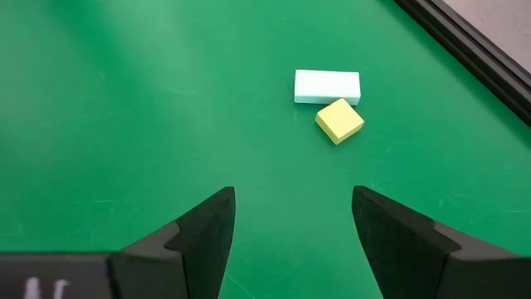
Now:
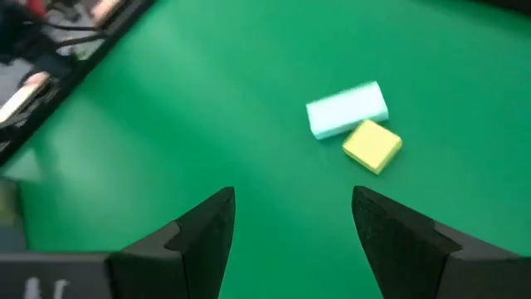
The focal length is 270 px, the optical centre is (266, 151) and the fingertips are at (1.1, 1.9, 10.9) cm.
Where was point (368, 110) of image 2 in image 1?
[346, 92]
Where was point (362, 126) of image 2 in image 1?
[336, 102]
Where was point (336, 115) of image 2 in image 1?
[320, 86]
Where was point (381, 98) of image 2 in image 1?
[358, 85]
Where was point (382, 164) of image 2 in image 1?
[344, 137]
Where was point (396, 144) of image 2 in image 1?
[359, 124]
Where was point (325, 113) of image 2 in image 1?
[311, 81]
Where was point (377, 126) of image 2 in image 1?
[350, 106]
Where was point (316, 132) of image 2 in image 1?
[297, 96]
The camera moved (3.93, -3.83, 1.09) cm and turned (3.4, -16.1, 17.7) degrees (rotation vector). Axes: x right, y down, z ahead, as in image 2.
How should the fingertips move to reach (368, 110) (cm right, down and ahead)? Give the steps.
Same point in image 1: (346, 92)
Lens distortion: small
Corrected for the turn = (346, 92) rotated by (-3.4, 16.1, -17.7) degrees = (412, 66)
Shift in x = 412 - 368 = 44 px
Pixels from centre = 412 - 266 = 146 px
Depth = (focal length * move right - pixels from centre * move ahead) / shift = (270 * 3.93 - 146 * 1.09) / 44 = (1061.1 - 159.14) / 44 = 901.96 / 44 = 20.5 cm
Right of the camera = (x - centre x) * depth / focal length = (368 - 266) * 20.5 / 270 = 7.7 cm
Down from the camera = (y - centre y) * depth / focal length = (110 - 151) * 20.5 / 270 = -3.1 cm
Offset = (right, down, depth) - fingertips = (7.7, -3.1, 20.5) - (1.1, 1.9, 10.9) = (6.6, -5.0, 9.6) cm
Would closing now pinch that exact spot? no
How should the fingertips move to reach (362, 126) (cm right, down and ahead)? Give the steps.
Same point in image 1: (336, 102)
Lens distortion: small
Corrected for the turn = (336, 102) rotated by (-3.4, 16.1, -17.7) degrees = (404, 80)
Shift in y = 80 - 126 = -46 px
Pixels from centre = 80 - 151 = -71 px
Depth = (focal length * move down - pixels from centre * move ahead) / shift = (270 * (-3.83) - (-71) * 1.09) / (-46) = (-1034.1 - (-77.39)) / (-46) = -956.71 / (-46) = 20.8 cm
Right of the camera = (x - centre x) * depth / focal length = (362 - 266) * 20.8 / 270 = 7.4 cm
Down from the camera = (y - centre y) * depth / focal length = (126 - 151) * 20.8 / 270 = -1.9 cm
Offset = (right, down, depth) - fingertips = (7.4, -1.9, 20.8) - (1.1, 1.9, 10.9) = (6.3, -3.8, 9.9) cm
Would closing now pinch that exact spot? no
